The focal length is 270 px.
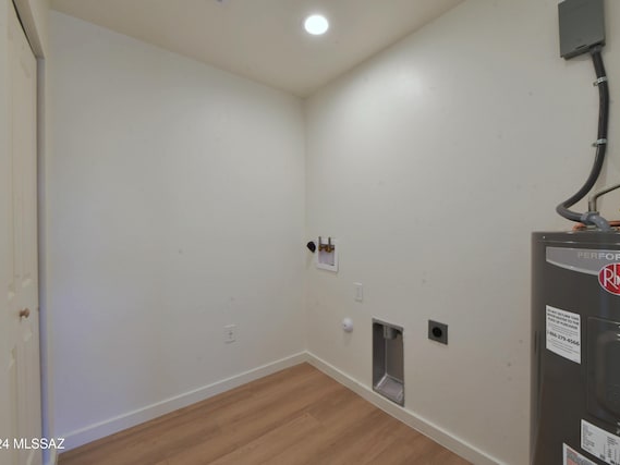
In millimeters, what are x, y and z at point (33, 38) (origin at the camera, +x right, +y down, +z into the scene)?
(-1216, -855, 1243)

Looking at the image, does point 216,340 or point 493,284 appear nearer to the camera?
point 493,284

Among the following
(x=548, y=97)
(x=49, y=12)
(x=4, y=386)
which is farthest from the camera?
(x=49, y=12)

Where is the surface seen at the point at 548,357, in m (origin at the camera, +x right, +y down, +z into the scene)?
(0.67, 0.35, 0.74)

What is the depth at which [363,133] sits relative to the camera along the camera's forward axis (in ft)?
6.78

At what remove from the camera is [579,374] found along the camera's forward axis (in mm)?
671

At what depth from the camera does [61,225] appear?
5.32 ft

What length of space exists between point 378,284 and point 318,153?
130 centimetres

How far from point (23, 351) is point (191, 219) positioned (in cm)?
111

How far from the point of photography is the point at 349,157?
2.19 metres

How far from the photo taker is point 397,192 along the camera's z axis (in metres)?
1.84

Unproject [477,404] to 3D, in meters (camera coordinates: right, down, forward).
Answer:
(0.91, 0.93, 1.44)

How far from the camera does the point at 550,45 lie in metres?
1.19

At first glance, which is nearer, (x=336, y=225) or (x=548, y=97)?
(x=548, y=97)

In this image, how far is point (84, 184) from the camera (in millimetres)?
1685

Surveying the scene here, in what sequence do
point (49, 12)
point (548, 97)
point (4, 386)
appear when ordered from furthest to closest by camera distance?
point (49, 12) → point (548, 97) → point (4, 386)

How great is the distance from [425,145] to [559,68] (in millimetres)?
656

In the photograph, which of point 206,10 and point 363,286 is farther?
point 363,286

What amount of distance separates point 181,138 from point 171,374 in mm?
1681

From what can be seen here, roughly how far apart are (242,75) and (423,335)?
239cm

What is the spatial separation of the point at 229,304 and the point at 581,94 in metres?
2.40

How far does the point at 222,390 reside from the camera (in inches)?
85.6

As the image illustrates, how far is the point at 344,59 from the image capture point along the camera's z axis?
6.63ft
